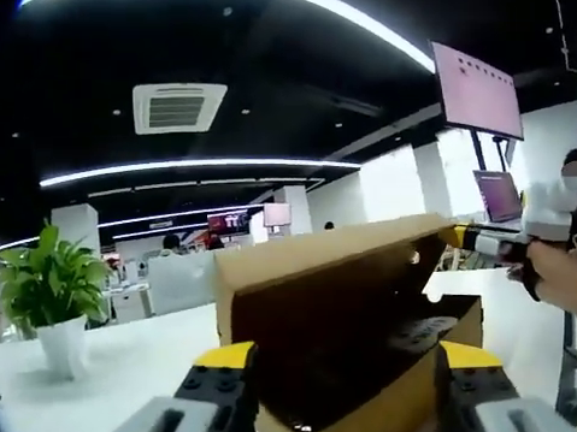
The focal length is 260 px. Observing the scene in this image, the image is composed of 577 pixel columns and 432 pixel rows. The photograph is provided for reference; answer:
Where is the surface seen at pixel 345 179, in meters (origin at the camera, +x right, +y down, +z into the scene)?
(1.377, -0.903, 6.111)

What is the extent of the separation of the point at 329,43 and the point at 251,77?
91.4 centimetres

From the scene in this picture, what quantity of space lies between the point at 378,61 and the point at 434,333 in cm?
318.2

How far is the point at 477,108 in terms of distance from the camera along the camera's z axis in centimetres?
72.6

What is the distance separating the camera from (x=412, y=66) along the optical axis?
2.609 m

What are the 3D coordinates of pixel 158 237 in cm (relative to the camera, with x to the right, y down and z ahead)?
(-313.2, 43.8, 545.6)

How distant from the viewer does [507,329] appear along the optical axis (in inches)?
10.38

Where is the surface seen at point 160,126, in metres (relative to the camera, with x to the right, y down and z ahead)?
(-1.516, -1.026, 2.539)

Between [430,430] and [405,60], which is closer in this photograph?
[430,430]

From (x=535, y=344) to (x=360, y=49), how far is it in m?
2.981

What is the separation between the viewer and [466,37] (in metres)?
1.821

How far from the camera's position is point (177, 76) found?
207.8 cm

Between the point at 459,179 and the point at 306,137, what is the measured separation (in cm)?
302.7

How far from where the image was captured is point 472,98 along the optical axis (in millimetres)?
717

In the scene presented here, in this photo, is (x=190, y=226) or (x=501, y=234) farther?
(x=190, y=226)

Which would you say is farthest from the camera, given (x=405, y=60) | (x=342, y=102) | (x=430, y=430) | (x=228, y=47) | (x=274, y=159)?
(x=274, y=159)

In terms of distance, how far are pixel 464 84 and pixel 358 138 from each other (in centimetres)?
416.5

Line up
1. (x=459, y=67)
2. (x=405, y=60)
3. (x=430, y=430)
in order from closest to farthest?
1. (x=430, y=430)
2. (x=459, y=67)
3. (x=405, y=60)

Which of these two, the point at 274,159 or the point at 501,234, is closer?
the point at 501,234

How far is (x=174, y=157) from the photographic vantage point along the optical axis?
371.9 cm

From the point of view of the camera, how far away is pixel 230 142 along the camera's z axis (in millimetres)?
3887

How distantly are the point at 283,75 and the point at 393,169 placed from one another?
351.3 centimetres

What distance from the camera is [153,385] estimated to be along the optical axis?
0.341 metres
